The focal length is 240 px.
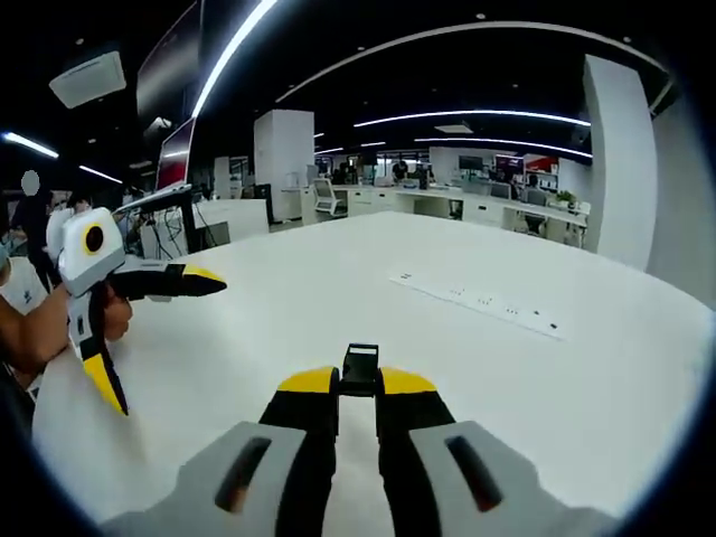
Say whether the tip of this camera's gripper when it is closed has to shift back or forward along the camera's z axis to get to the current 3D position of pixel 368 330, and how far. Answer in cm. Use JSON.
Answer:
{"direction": "forward", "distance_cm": 11.8}

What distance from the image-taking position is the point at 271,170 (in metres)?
4.293

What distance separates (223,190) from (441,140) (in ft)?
18.124

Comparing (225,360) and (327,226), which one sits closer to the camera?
(225,360)

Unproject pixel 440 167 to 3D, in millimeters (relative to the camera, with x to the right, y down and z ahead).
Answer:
(1921, -2312, 4886)

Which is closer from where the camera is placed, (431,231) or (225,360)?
(225,360)

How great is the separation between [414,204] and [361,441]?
307.9cm

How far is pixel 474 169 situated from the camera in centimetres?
431.5

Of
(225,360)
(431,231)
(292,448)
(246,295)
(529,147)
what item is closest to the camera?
(292,448)

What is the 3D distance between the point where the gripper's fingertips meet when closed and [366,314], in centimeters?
14.7

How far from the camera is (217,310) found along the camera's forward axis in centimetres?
28.0

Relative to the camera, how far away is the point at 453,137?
15.868 feet

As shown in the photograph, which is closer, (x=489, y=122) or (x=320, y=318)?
(x=320, y=318)

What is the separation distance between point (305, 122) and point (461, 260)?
5207 mm

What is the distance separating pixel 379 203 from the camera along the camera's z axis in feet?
9.494

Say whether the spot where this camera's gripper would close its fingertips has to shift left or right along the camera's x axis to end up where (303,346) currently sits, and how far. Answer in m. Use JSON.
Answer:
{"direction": "left", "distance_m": 0.065}

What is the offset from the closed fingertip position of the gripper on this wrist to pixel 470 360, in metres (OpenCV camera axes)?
(0.094, 0.032, 0.062)

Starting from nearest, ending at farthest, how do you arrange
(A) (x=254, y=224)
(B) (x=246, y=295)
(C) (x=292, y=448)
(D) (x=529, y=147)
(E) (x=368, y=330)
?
(C) (x=292, y=448) < (E) (x=368, y=330) < (B) (x=246, y=295) < (A) (x=254, y=224) < (D) (x=529, y=147)

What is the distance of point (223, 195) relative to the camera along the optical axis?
4.961 metres

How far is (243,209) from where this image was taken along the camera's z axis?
1.889m

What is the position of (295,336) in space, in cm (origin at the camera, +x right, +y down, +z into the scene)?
(-6.5, 7.4, 23.8)

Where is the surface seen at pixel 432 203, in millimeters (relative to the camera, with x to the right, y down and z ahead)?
(1006, -857, 2973)

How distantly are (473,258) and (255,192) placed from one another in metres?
4.987

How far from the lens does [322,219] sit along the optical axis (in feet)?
11.964

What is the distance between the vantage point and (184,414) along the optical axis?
126 mm

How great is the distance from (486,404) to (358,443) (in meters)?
0.101

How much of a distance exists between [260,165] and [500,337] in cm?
541.3
